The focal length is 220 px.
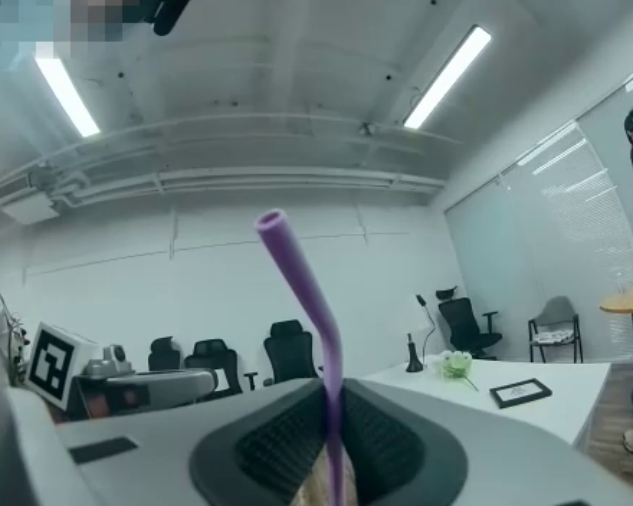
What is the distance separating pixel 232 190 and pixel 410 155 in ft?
9.27

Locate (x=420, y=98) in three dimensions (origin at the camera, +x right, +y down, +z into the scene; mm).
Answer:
(923, -1476, 1692)

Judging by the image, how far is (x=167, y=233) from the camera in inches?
95.99

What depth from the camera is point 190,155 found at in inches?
109.84

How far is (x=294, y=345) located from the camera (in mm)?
2147

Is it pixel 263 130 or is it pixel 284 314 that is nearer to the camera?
pixel 284 314

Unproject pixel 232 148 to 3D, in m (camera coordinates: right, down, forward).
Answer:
(-1.186, -1.464, 2.885)

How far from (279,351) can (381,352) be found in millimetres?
1249

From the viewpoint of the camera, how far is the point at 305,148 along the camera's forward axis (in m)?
3.11

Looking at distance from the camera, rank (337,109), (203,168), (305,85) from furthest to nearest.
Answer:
(337,109)
(305,85)
(203,168)

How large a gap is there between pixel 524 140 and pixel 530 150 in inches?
5.89

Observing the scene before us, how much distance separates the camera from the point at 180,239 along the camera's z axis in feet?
8.02

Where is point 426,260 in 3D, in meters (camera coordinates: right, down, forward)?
(1.631, 0.095, 2.978)

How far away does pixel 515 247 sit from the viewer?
1948mm

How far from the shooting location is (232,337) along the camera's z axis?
7.132 ft

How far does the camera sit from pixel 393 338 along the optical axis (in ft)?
8.17

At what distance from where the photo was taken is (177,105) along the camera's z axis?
227.6 centimetres

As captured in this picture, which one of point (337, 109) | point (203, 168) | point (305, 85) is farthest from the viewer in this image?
point (337, 109)

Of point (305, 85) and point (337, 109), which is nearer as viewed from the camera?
point (305, 85)

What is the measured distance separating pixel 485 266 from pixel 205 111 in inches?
164.49

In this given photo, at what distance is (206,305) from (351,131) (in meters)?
2.88

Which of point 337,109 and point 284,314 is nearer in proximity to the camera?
point 284,314

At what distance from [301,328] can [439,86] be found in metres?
2.73
